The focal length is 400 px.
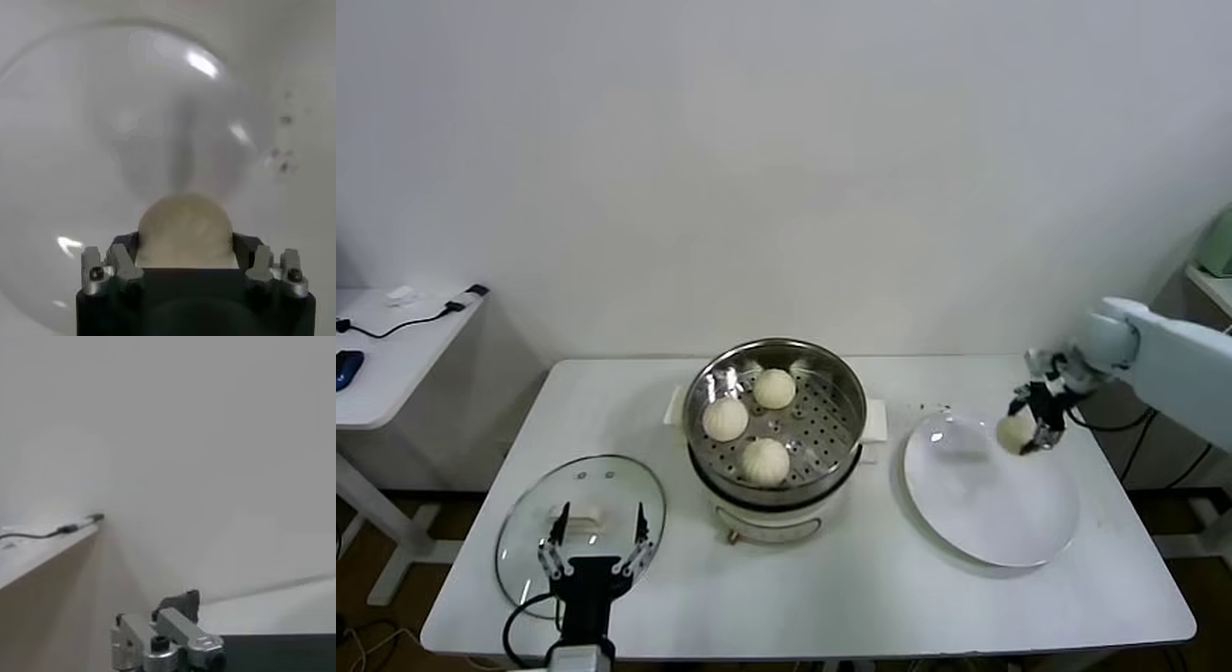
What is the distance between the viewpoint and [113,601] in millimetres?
843

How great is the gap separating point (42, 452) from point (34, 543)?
0.173 m

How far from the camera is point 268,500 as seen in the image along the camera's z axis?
68.2 centimetres

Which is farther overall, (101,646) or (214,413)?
(101,646)

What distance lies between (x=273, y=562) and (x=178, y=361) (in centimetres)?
38.7

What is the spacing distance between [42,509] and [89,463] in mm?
143

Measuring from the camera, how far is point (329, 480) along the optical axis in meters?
0.636

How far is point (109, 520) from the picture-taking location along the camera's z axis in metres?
0.802

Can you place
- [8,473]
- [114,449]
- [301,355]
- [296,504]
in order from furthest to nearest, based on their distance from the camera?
[8,473]
[114,449]
[296,504]
[301,355]

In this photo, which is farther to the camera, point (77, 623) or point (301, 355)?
point (77, 623)

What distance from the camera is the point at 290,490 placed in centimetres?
66.4

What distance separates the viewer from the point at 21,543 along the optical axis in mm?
806

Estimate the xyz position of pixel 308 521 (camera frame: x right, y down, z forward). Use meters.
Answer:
(0.243, 0.031, 0.665)

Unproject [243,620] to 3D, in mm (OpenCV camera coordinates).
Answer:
(122, 191, 647)

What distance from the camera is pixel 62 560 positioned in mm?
854

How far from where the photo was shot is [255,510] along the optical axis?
0.695 meters

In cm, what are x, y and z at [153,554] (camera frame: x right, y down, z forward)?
(-2.3, 9.6, 78.6)

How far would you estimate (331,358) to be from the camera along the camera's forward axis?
588 millimetres

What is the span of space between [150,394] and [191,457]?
12.7cm

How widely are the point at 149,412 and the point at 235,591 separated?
36.0cm

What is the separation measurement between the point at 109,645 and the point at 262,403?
0.581 metres

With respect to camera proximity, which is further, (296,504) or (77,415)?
(77,415)

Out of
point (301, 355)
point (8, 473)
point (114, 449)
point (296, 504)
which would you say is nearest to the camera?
point (301, 355)
